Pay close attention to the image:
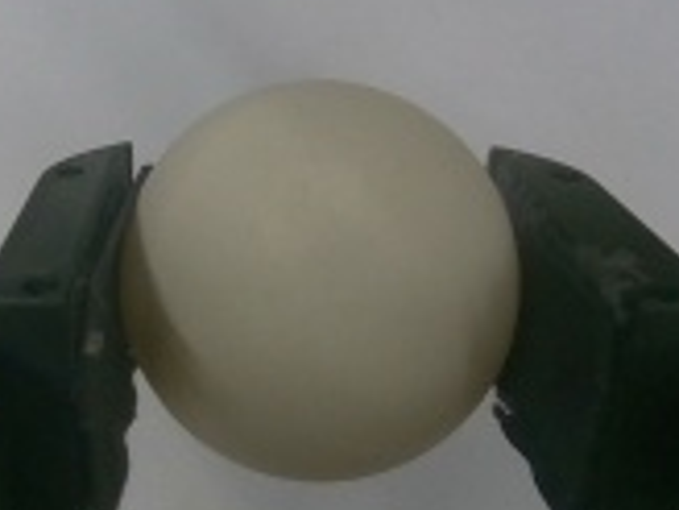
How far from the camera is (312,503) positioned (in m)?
0.23

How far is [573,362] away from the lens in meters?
0.08

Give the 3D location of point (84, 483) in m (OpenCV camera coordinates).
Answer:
(-0.021, 0.018, 0.073)

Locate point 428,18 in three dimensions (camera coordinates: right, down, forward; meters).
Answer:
(0.027, -0.072, 0.275)

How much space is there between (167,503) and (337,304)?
15.7 cm

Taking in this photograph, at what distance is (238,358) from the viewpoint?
3.10 inches

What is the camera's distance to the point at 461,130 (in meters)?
0.27

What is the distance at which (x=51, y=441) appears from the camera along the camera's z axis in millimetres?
71

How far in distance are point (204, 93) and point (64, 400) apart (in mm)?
194

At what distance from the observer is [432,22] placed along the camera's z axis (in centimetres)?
27.6

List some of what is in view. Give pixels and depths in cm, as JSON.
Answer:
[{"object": "cream ball", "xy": [320, 279], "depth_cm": 7.6}]

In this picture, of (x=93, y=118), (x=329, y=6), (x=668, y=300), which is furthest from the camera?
(x=329, y=6)

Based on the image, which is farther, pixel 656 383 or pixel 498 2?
pixel 498 2

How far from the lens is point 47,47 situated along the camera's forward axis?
0.814ft

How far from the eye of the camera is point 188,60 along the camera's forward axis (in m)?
0.26

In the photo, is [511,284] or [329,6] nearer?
[511,284]

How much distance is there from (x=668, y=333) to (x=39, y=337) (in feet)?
0.16

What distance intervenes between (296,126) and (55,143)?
17.7 centimetres
